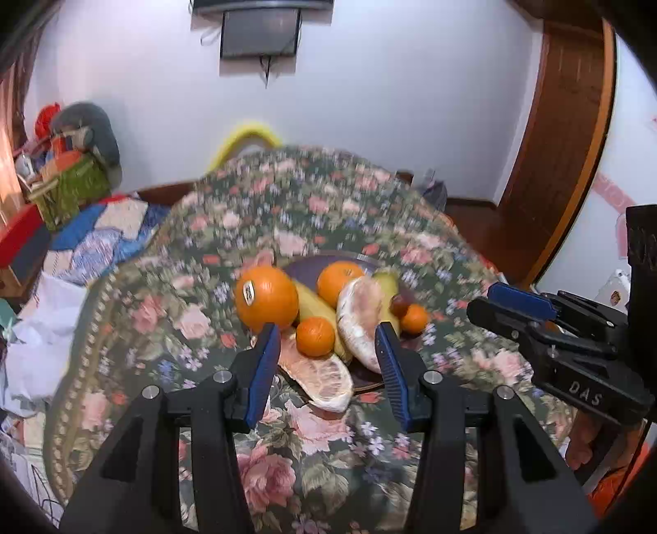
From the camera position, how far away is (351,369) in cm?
24.2

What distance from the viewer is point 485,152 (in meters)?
1.66

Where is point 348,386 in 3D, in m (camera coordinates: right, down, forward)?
(0.016, 0.103, 0.196)

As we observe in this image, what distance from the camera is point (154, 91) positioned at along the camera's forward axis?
903 millimetres

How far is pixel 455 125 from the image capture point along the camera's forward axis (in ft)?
4.79

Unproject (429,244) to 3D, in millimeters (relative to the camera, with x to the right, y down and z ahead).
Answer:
(186, -39, 446)

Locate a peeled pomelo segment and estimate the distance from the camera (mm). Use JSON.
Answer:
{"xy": [359, 318], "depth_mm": 229}

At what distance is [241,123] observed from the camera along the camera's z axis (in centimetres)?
121.2

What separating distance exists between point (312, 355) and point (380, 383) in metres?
0.07

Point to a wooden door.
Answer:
(567, 135)

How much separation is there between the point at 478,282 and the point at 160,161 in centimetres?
167.2

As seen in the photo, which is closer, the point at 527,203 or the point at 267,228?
the point at 267,228

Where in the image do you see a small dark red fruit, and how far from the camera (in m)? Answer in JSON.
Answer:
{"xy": [398, 305], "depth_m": 0.251}

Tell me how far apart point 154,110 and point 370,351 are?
5.296ft

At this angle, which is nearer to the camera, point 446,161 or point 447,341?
point 447,341

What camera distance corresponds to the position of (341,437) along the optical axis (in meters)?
0.18

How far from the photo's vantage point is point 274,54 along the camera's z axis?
36.41 inches

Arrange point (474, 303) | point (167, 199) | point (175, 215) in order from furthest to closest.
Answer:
point (167, 199), point (175, 215), point (474, 303)

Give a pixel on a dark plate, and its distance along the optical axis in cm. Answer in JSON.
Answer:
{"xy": [302, 266], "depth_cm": 33.1}

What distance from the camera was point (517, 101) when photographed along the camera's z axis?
1.33 m

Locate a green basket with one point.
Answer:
(70, 193)

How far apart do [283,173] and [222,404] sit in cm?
56.0
